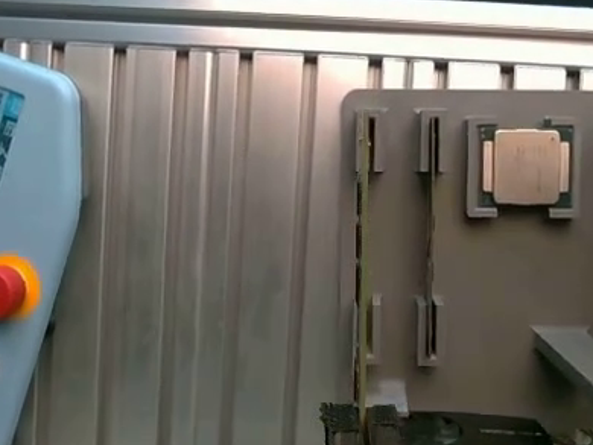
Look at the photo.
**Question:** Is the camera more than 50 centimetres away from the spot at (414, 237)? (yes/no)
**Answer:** no

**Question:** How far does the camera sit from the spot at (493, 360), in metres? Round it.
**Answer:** Somewhere near 0.36 metres.

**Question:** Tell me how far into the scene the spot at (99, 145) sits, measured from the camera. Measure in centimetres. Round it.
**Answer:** Its depth is about 38 centimetres.

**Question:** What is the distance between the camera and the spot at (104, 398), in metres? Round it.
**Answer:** It's roughly 0.39 metres from the lens.

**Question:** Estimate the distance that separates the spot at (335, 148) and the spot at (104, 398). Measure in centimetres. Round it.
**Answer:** I'd say 22 centimetres.

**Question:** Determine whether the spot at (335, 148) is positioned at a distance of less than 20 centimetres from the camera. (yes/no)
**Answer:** no

